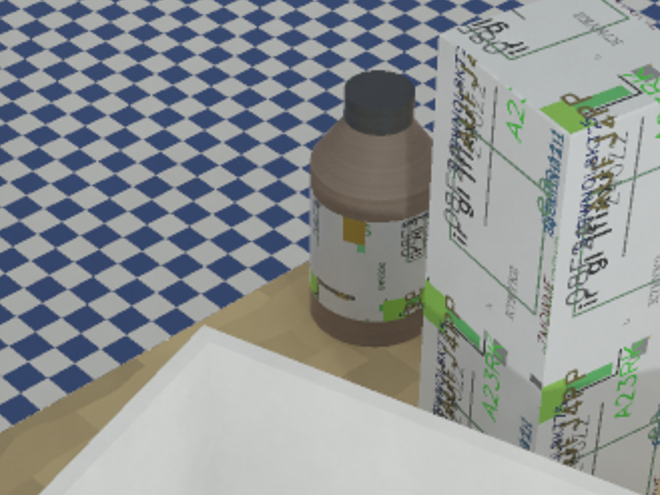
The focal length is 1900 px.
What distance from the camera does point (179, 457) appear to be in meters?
0.675

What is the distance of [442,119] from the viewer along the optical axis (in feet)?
2.185

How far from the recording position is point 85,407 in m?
0.815

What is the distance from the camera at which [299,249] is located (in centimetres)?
202.5

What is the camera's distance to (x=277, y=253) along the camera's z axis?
2019mm

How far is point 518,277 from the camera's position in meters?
0.657

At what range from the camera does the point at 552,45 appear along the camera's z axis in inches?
25.35
